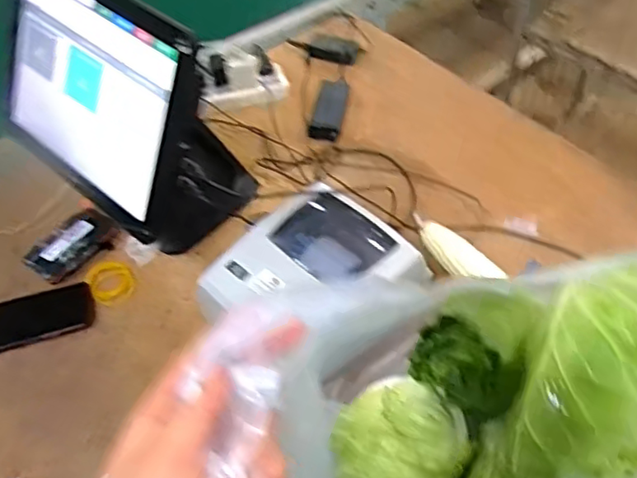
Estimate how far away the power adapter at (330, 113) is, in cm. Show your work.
Edges: (341, 77), (322, 140)
Physical size ≈ 12.0 cm
Size in pixels = √((341 - 322)² + (140 - 77)²) = 66 px
Focal length ≈ 610 px
Depth = focal length × physical size / size in pixels = 610 × 12.0 / 66 = 110.9 cm
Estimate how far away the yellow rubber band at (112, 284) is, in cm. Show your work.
Edges: (84, 280), (135, 280)
Physical size ≈ 7.5 cm
Size in pixels = 135 - 84 = 51 px
Depth = focal length × physical size / size in pixels = 610 × 7.5 / 51 = 89.7 cm
